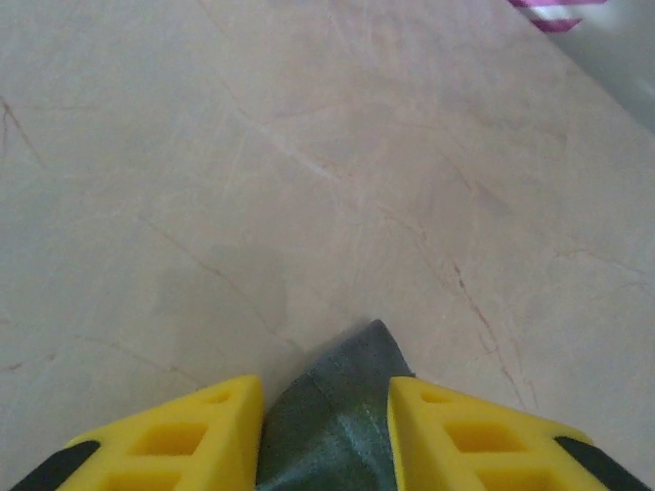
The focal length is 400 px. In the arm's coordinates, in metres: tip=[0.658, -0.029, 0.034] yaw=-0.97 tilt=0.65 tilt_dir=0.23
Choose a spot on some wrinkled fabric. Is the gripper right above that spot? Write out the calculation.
Wrinkled fabric: pixel (325, 435)
Where the gripper would land: (325, 398)
Offset right in the picture ≈ 0.000 m
Offset up in the picture ≈ -0.007 m
Picture right, in the arm's axes = (cos(yaw), sin(yaw)) = (cos(-0.97), sin(-0.97)) = (0.565, -0.825)
Picture up, in the arm's axes = (-sin(yaw), cos(yaw)) = (0.825, 0.565)
Move = offset right × picture right + offset up × picture up = 0.000 × (0.565, -0.825) + (-0.007) × (0.825, 0.565) = (-0.006, -0.004) m
New position = tip + move = (0.658, -0.029) + (-0.006, -0.004) = (0.652, -0.033) m
Length of the move = √((-0.006)² + (-0.004)²) = 0.007 m
Lined up (within 0.02 m)? 0.007 < 0.02, so yes
